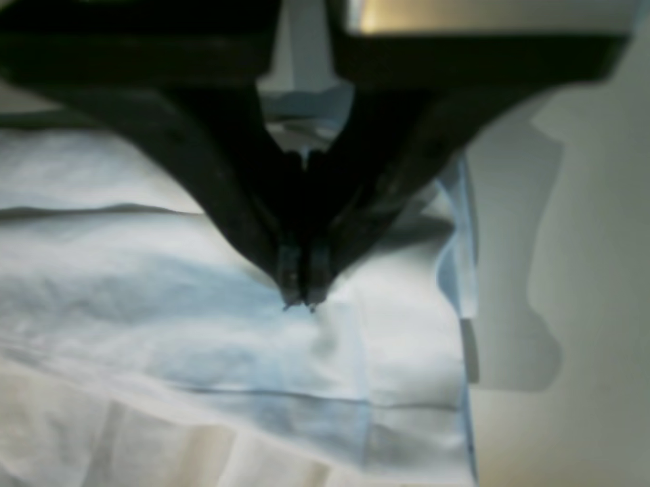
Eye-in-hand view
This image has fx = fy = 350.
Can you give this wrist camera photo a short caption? Gripper over pale, folded cloth
What's the depth of the point seen at <109, 304> in this frame (m)? Tell me briefly. 0.145 m, roughly.
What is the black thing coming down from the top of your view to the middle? It is my own gripper, with its two fingers close together.
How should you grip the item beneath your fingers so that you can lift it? Pinch a fold or edge gently
